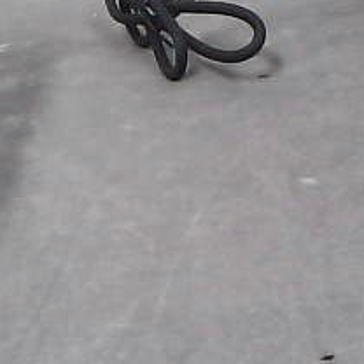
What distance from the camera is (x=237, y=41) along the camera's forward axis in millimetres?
526

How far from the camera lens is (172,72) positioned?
488 mm

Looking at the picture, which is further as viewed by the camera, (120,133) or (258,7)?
(258,7)

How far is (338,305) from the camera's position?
0.299m

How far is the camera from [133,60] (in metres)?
0.522

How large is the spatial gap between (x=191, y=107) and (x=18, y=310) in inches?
7.14

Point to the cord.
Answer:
(189, 15)

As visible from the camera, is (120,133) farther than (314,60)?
No

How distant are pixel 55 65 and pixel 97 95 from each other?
0.058 m

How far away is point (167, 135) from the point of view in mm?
430

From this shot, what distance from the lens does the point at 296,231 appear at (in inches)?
13.50

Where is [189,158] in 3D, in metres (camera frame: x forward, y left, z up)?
(0.407, -0.004, 0.012)

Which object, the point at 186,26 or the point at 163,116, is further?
the point at 186,26

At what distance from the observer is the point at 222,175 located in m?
0.389

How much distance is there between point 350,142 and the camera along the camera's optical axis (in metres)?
0.403

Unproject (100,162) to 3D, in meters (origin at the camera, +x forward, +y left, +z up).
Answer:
(0.414, 0.042, 0.010)

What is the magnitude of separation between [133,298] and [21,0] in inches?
15.23

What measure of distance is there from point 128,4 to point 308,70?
0.128 meters
